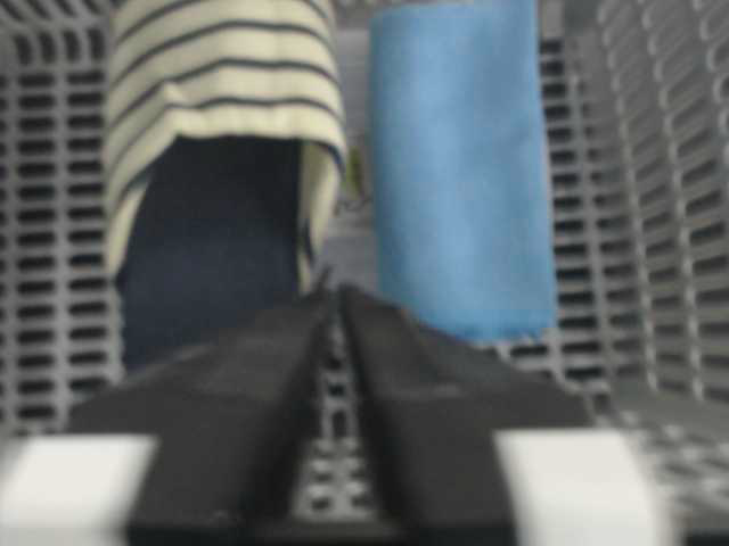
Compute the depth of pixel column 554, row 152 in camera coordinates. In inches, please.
Roughly 17.8 in

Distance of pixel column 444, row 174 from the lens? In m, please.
Roughly 0.318 m

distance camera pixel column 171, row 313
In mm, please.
Roughly 337 mm

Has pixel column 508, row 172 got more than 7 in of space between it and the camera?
Yes

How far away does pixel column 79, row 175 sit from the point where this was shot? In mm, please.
Roughly 431 mm

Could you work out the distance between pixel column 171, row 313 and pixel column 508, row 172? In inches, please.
Roughly 6.5 in

